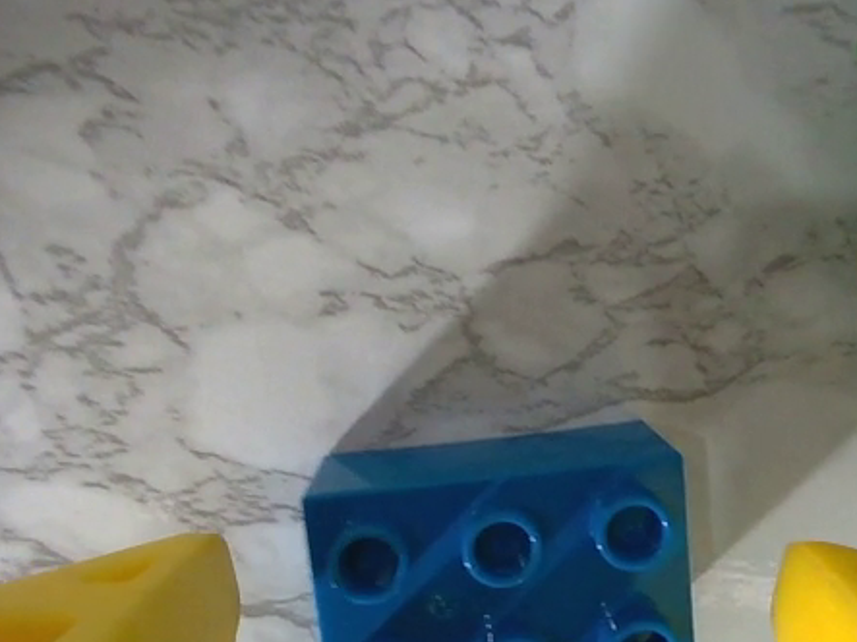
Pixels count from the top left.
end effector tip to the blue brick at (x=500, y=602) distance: 0.4 cm
